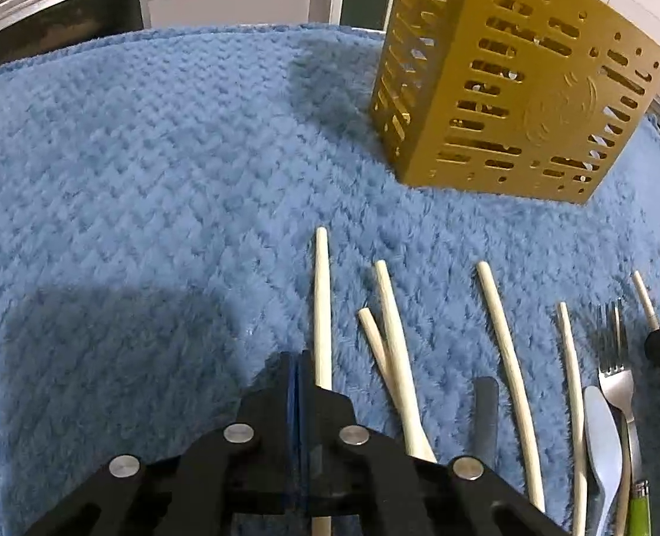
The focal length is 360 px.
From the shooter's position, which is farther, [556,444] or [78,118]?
[78,118]

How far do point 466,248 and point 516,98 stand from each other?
0.252 ft

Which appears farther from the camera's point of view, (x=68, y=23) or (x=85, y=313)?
(x=68, y=23)

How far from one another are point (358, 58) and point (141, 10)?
0.722 metres

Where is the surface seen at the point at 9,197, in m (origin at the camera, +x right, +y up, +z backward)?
(-0.180, 0.042, -0.144)

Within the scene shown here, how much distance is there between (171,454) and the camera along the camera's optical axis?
0.331 feet

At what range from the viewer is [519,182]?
18.8cm

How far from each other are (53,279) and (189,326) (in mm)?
70

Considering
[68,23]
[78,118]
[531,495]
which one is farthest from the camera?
[68,23]

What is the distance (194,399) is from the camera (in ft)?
0.370

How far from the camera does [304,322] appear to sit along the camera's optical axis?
135 mm

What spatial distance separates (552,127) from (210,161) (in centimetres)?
18.0

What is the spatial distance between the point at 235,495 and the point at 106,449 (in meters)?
0.066

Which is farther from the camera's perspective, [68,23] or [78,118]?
[68,23]

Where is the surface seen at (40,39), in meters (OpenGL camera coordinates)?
(-0.655, 0.549, -0.518)

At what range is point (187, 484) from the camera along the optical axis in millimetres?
59

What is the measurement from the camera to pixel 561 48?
116 millimetres

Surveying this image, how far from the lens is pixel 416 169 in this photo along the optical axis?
0.574 feet

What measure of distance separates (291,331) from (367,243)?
0.174 ft

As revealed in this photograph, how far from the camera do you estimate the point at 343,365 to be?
0.128m

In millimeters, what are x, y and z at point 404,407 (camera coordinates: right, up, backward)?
(27, -48, -118)

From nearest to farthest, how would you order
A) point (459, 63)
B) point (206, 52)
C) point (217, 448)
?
point (217, 448), point (459, 63), point (206, 52)

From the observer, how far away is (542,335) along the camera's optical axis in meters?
0.148
